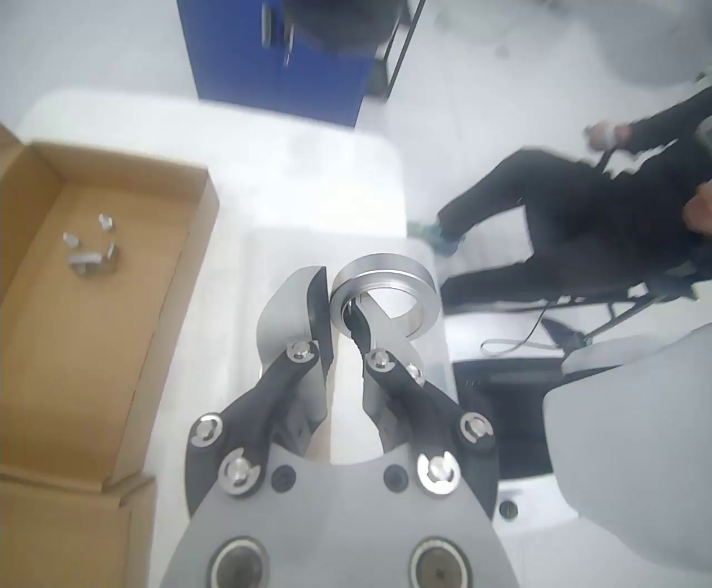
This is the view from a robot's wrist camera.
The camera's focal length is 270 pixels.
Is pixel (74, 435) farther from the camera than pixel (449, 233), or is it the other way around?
pixel (449, 233)
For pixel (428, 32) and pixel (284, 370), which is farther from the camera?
pixel (428, 32)
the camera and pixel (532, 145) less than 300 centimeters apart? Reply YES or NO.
YES
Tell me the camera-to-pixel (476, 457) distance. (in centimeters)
6.6 centimeters
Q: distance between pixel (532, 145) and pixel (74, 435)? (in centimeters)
254.6 centimeters
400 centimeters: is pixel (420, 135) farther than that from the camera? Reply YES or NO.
NO
